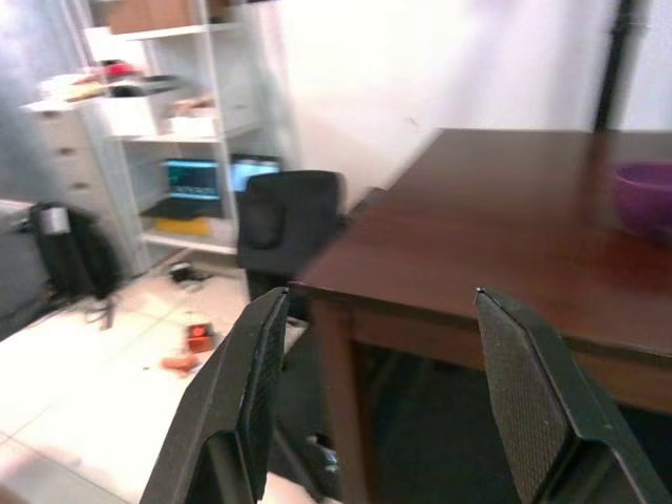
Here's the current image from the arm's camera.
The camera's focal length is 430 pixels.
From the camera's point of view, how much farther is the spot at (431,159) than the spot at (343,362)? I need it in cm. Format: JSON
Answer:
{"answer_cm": 30.7}
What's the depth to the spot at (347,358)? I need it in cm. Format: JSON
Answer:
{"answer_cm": 45.3}
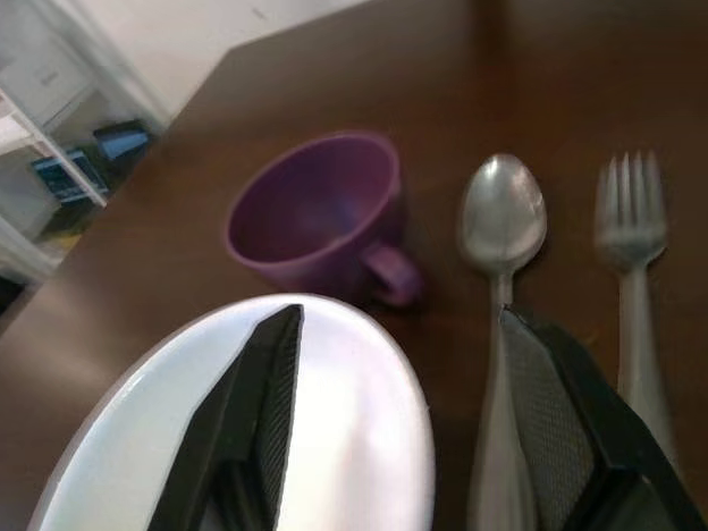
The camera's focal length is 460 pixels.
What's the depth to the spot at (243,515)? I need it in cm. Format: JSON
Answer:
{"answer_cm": 6.9}
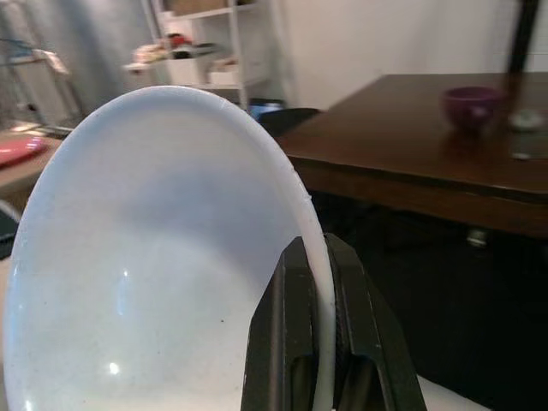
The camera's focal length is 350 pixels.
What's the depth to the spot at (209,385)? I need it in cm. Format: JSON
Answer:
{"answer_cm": 12.5}
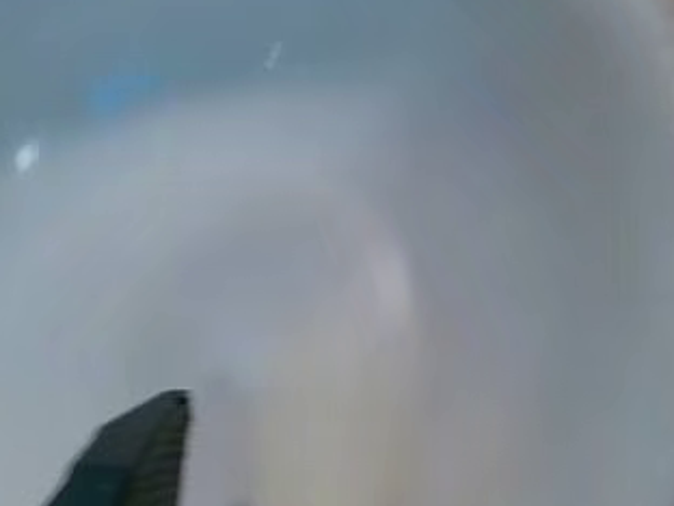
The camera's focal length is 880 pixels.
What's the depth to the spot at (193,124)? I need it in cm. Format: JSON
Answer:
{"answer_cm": 14.0}
